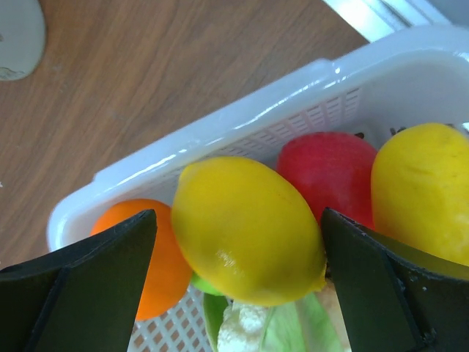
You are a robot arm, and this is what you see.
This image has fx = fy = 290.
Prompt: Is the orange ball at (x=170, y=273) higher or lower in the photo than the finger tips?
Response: Lower.

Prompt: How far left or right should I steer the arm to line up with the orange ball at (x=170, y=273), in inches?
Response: Left: 1.6 in.

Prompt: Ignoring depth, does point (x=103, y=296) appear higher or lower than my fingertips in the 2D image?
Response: Lower.

